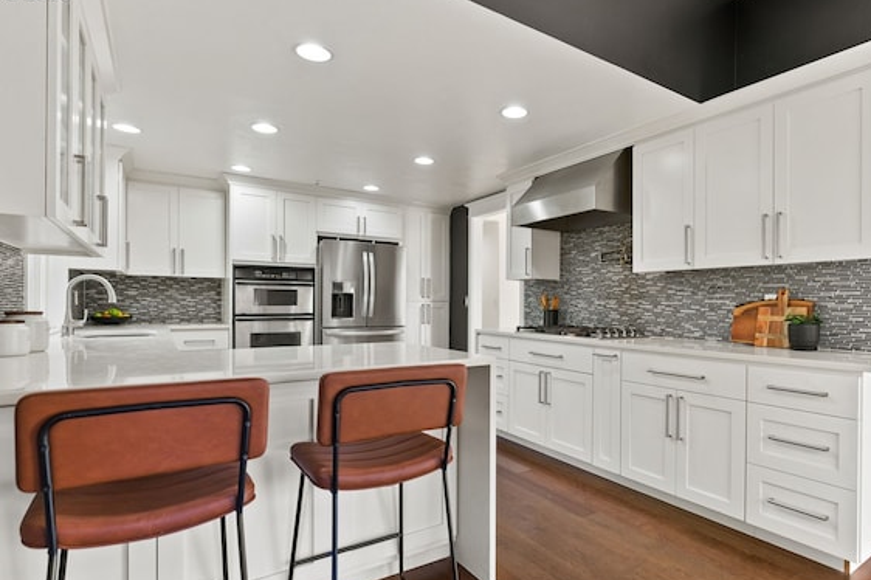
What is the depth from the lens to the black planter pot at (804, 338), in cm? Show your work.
Opposite edges: (788, 336), (820, 336)
True size across the line of sight ≈ 16.0 cm
Apparent size = 820 - 788 = 32 px
Focal length ≈ 500 px
Distance from the camera = focal length · true size / apparent size = 500 · 16.0 / 32 = 250.0 cm
